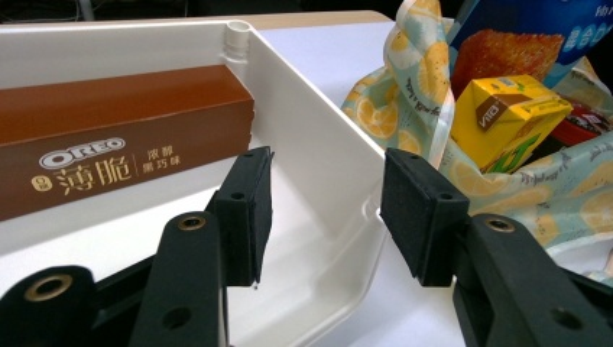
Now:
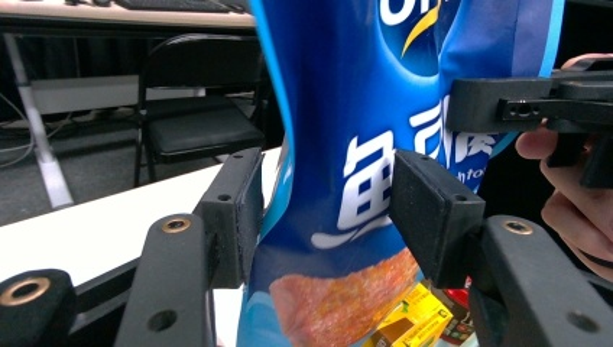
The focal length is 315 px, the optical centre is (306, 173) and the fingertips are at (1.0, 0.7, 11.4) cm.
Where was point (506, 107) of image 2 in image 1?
out of view
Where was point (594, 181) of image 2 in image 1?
out of view
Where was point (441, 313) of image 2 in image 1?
[561, 102]
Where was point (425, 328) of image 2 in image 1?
[546, 105]
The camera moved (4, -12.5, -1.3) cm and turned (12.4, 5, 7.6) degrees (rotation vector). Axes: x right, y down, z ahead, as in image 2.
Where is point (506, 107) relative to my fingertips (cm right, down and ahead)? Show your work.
Same point in image 1: out of view, so can't triangulate
Estimated depth ≈ 13.5 cm
Right of the camera = (x − centre x) × depth ÷ focal length = (506 − 306) × 13.5 ÷ 315 = 8.6 cm
Down from the camera = (y − centre y) × depth ÷ focal length = (107 − 173) × 13.5 ÷ 315 = -2.8 cm
Offset = (right, down, depth) − fingertips = (8.6, -2.8, 13.5) − (1.0, 0.7, 11.4) = (7.6, -3.5, 2.1) cm
Would the fingertips close on that exact spot? no
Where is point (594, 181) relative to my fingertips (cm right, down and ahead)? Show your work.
Same point in image 1: out of view, so can't triangulate
Estimated depth ≈ 13.5 cm
Right of the camera ≈ 12.5 cm
Down from the camera ≈ 0.3 cm
Offset = (right, down, depth) − fingertips = (12.5, 0.3, 13.5) − (1.0, 0.7, 11.4) = (11.5, -0.4, 2.1) cm
Would the fingertips close on that exact spot? no
